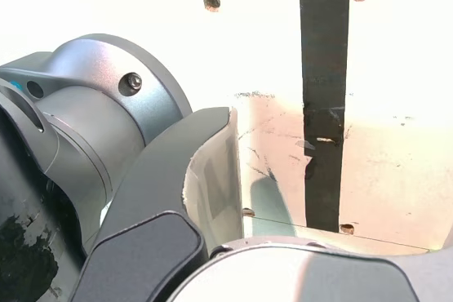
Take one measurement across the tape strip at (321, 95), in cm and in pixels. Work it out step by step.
Actual span ≈ 2.0 cm
Opposite edges: (303, 95), (344, 97)
Apparent span = √((344 - 303)² + (97 - 95)²) = 41 px
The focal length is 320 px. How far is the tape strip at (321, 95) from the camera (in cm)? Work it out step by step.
Depth = focal length · actual span / apparent span = 320 · 2.0 / 41 = 15.6 cm
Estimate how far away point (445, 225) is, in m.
0.171
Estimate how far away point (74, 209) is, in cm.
14.3
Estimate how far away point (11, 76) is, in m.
0.181
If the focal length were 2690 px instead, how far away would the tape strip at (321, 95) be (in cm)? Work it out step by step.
Depth = focal length · actual span / apparent span = 2690 · 2.0 / 41 = 131.2 cm
